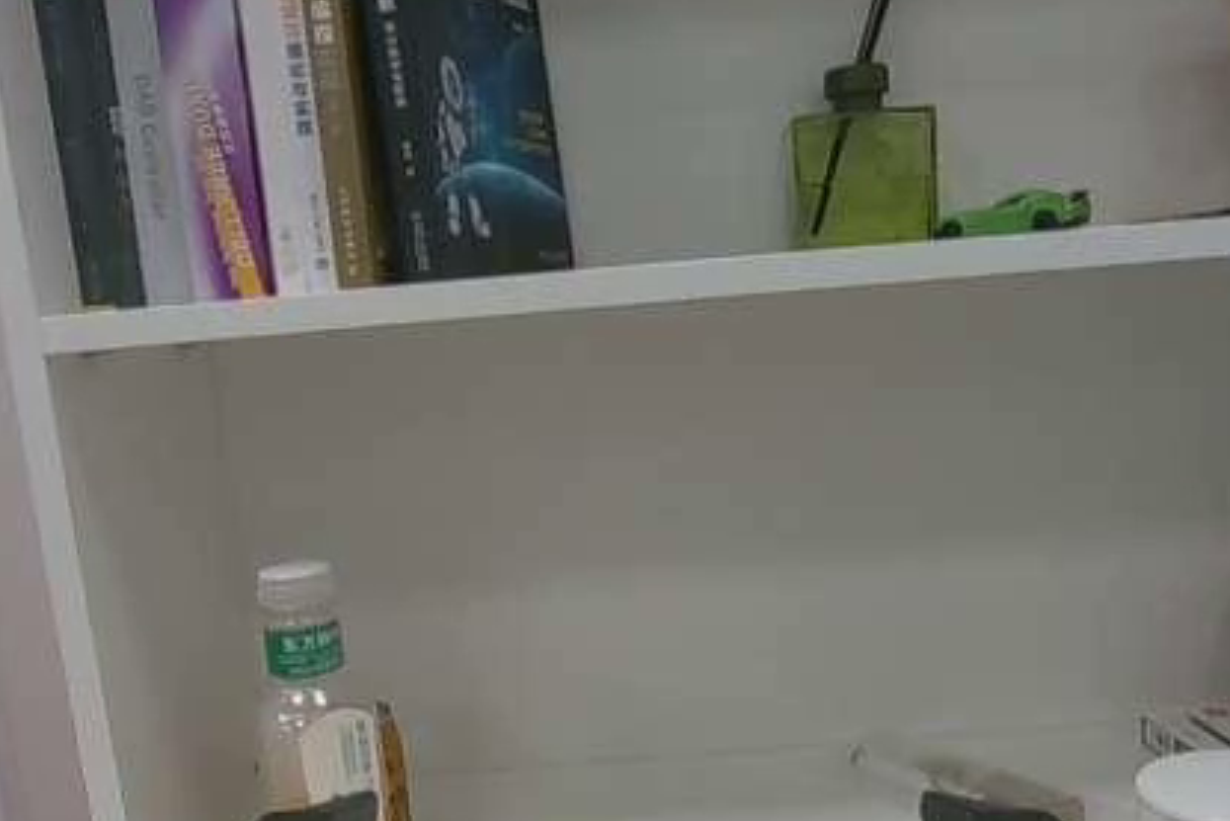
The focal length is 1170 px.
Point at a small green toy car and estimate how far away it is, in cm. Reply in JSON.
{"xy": [1032, 211], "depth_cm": 59.6}
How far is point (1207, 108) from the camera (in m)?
0.761
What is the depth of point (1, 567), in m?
0.844
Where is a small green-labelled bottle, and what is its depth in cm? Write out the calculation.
Pixel: (861, 152)
Edge pixels: (792, 155), (935, 155)
Size in the image = 935 - 792 = 143 px
Physical size ≈ 8.8 cm
Depth = focal length × physical size / size in the image = 1170 × 8.8 / 143 = 72.0 cm
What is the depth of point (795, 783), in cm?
79.5
